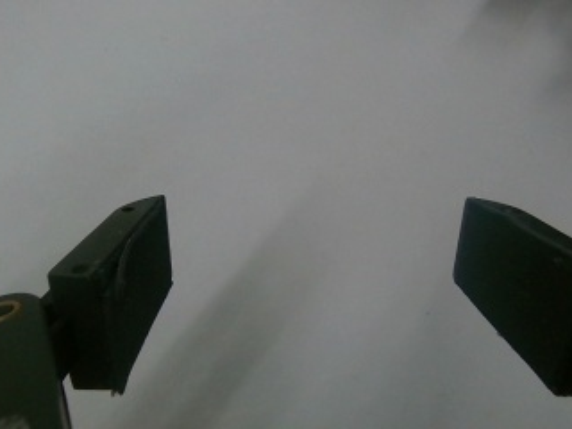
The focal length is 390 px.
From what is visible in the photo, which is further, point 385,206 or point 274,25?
point 274,25

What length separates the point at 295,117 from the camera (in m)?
0.192

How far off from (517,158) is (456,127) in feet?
0.111

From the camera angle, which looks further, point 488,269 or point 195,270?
point 195,270

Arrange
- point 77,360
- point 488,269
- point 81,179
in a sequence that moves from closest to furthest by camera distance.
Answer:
point 77,360 < point 488,269 < point 81,179

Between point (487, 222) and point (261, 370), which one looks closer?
point (487, 222)

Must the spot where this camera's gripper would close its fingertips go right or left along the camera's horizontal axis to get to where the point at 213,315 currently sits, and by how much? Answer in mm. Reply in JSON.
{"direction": "left", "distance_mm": 33}

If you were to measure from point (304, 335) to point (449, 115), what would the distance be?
141mm

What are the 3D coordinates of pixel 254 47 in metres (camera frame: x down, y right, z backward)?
(-0.091, -0.017, -0.210)

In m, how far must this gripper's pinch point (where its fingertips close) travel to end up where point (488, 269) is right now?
0.047

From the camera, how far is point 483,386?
148 mm

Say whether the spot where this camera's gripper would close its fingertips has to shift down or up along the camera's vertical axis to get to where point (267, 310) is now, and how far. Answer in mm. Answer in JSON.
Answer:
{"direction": "down", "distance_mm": 35}

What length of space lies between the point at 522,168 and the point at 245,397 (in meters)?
0.173

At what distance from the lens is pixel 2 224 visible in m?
0.148

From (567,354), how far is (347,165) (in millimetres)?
125

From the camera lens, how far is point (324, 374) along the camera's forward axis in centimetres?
14.2

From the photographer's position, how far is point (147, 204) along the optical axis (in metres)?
0.091

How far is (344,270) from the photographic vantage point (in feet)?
0.526

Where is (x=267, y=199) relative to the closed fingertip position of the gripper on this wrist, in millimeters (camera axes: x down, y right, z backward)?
(-9, -15, -58)

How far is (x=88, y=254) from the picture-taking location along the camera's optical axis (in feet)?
0.228

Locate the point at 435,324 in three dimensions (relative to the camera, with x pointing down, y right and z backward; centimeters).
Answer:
(4.4, 5.9, -15.6)

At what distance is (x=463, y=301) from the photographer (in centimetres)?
16.2

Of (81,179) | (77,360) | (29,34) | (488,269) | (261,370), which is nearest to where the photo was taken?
(77,360)

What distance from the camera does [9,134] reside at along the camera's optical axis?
6.50 inches

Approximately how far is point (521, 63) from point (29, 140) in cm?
27.1

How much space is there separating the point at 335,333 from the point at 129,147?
11.8cm

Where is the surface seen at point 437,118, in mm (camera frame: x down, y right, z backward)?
(-50, 79, -206)
